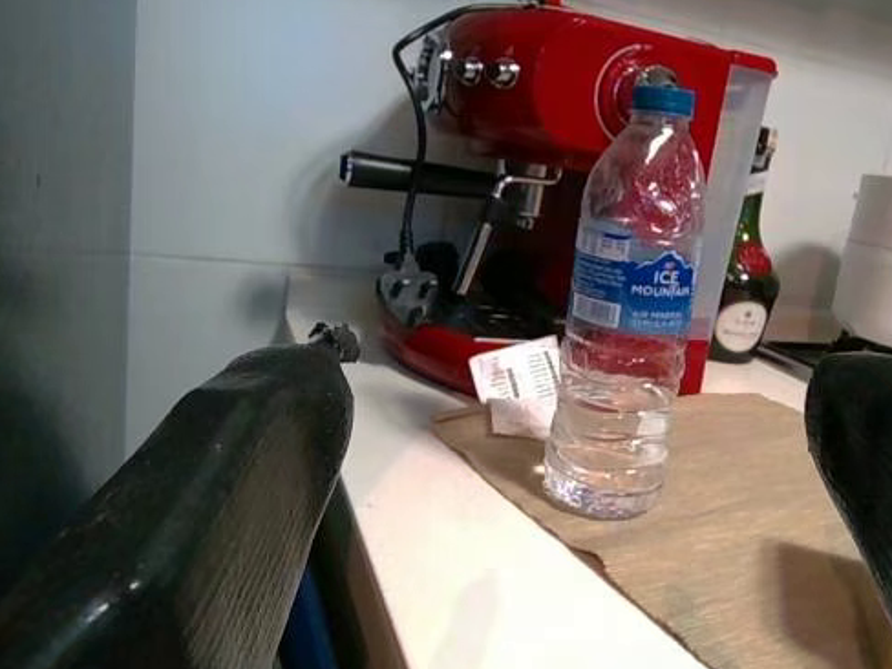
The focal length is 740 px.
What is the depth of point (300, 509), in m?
0.081
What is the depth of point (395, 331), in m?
0.580
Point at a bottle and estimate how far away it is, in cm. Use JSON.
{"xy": [638, 236], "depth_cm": 34.5}
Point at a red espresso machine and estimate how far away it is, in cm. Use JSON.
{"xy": [534, 77], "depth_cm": 49.6}
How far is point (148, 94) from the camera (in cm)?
61.3
